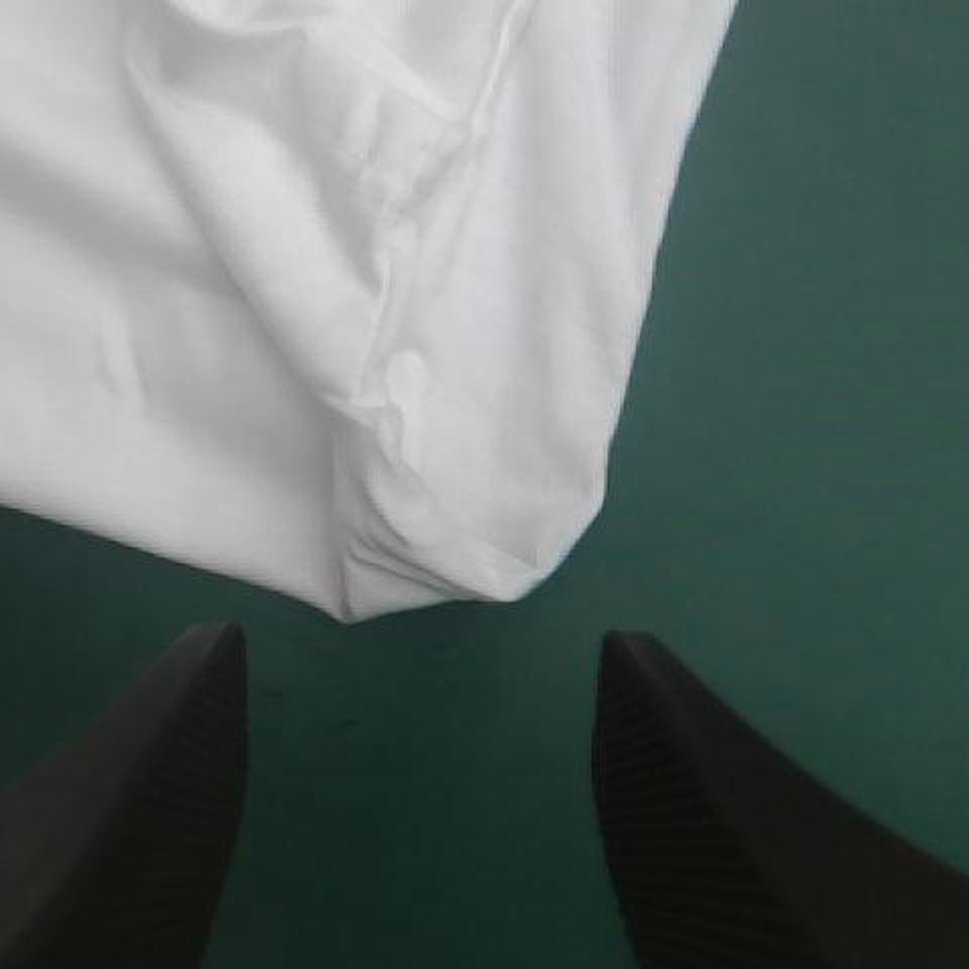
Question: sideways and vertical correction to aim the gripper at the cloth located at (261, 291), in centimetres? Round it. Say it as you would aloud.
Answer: left: four centimetres, up: two centimetres

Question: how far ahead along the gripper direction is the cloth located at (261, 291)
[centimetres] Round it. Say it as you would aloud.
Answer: thirteen centimetres

